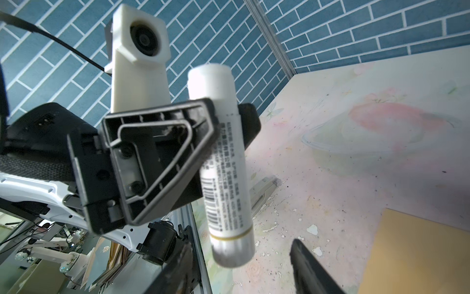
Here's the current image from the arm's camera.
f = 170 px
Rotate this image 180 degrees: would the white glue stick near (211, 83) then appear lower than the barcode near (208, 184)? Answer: Yes.
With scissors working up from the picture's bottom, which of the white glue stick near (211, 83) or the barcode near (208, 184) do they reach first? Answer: The barcode.
